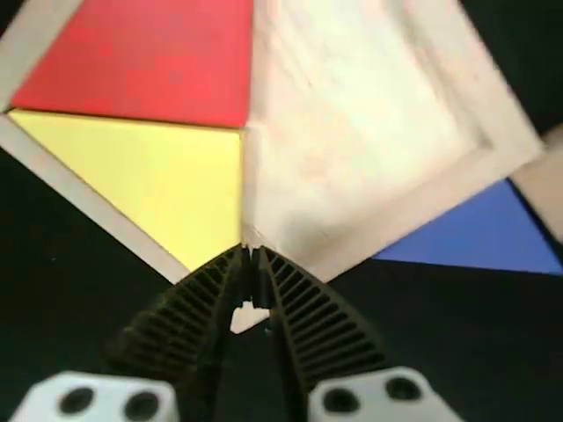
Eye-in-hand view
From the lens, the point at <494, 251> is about 0.13 meters away.
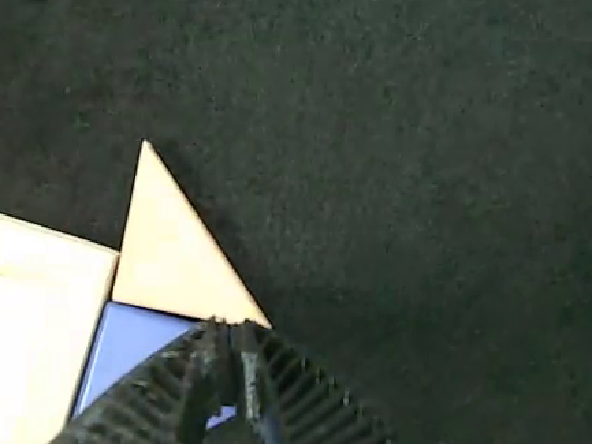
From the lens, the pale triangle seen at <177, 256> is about 0.13 meters away.
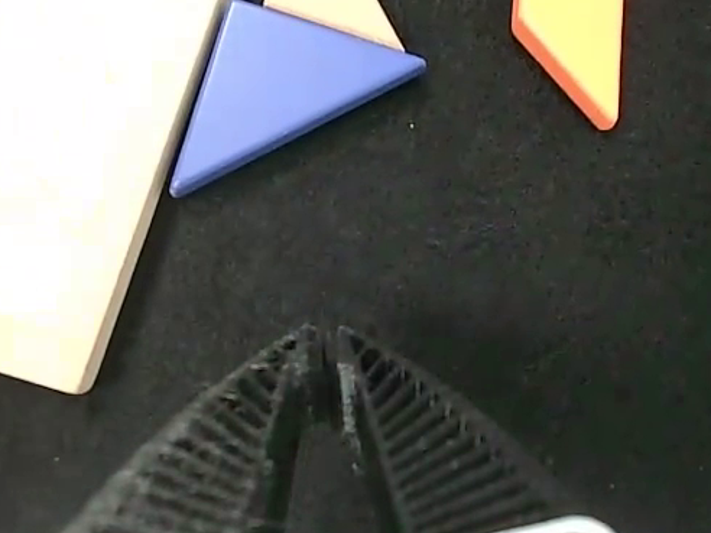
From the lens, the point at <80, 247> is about 0.15 meters away.
